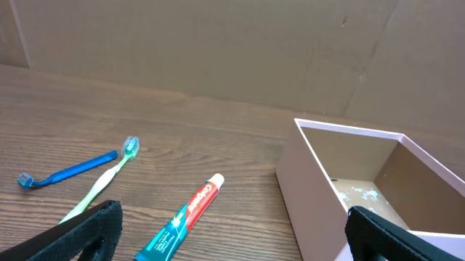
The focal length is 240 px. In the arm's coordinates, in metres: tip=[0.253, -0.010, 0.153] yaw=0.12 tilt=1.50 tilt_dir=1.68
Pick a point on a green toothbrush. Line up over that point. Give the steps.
Green toothbrush: pixel (129, 149)
Going straight down, the gripper lands: below the image
Error right in the image ≈ -0.127 m
Error up in the image ≈ 0.219 m
Image right, in the arm's axes = (cos(yaw), sin(yaw)) = (cos(0.12), sin(0.12)) = (0.993, 0.120)
Image up, in the arm's axes = (-sin(yaw), cos(yaw)) = (-0.120, 0.993)
Move = error right × image right + error up × image up = -0.127 × (0.993, 0.120) + 0.219 × (-0.120, 0.993) = (-0.152, 0.202) m
New position = tip + move = (0.253, -0.010) + (-0.152, 0.202) = (0.101, 0.192) m
Distance to move = √((-0.152)² + 0.202²) = 0.253 m
Already lined up (within 0.02 m)? 0.253 ≥ 0.02, so no
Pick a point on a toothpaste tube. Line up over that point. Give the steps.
Toothpaste tube: pixel (160, 249)
Going straight down, the gripper lands: below the image
Error right in the image ≈ -0.043 m
Error up in the image ≈ 0.080 m
Image right, in the arm's axes = (cos(yaw), sin(yaw)) = (cos(0.12), sin(0.12)) = (0.993, 0.120)
Image up, in the arm's axes = (-sin(yaw), cos(yaw)) = (-0.120, 0.993)
Move = error right × image right + error up × image up = -0.043 × (0.993, 0.120) + 0.080 × (-0.120, 0.993) = (-0.052, 0.074) m
New position = tip + move = (0.253, -0.010) + (-0.052, 0.074) = (0.201, 0.064) m
Distance to move = √((-0.052)² + 0.074²) = 0.090 m
Already lined up (within 0.02 m)? 0.090 ≥ 0.02, so no
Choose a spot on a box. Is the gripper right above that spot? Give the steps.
Box: pixel (349, 166)
Going straight down, the gripper lands: below the image
Error right in the image ≈ 0.223 m
Error up in the image ≈ 0.246 m
Image right, in the arm's axes = (cos(yaw), sin(yaw)) = (cos(0.12), sin(0.12)) = (0.993, 0.120)
Image up, in the arm's axes = (-sin(yaw), cos(yaw)) = (-0.120, 0.993)
Move = error right × image right + error up × image up = 0.223 × (0.993, 0.120) + 0.246 × (-0.120, 0.993) = (0.192, 0.271) m
New position = tip + move = (0.253, -0.010) + (0.192, 0.271) = (0.445, 0.261) m
Distance to move = √(0.192² + 0.271²) = 0.332 m
Lined up (within 0.02 m)? 0.332 ≥ 0.02, so no
